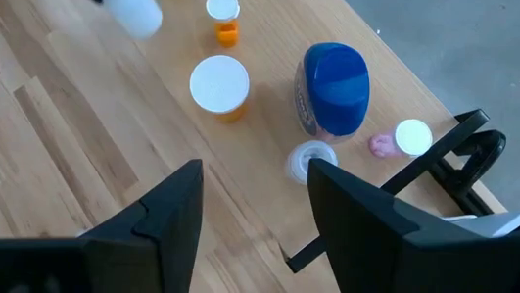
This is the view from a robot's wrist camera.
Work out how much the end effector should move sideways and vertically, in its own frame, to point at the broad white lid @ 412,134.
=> right: 12.0 cm / down: 3.6 cm
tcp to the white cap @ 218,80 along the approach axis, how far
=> 14.0 cm
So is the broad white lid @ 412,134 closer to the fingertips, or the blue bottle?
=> the blue bottle
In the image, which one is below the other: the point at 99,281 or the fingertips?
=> the point at 99,281
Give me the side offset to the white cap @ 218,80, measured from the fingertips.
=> left: 2.0 cm
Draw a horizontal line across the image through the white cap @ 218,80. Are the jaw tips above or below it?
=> below
